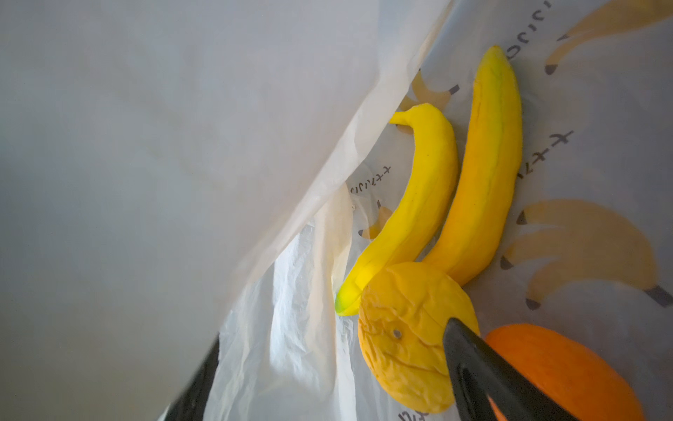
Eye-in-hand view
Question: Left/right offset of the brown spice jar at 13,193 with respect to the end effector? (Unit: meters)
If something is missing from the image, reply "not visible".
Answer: not visible

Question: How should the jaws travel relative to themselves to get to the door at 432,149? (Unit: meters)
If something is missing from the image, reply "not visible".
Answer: not visible

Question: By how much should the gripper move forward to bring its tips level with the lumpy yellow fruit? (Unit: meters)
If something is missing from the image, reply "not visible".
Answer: 0.013 metres

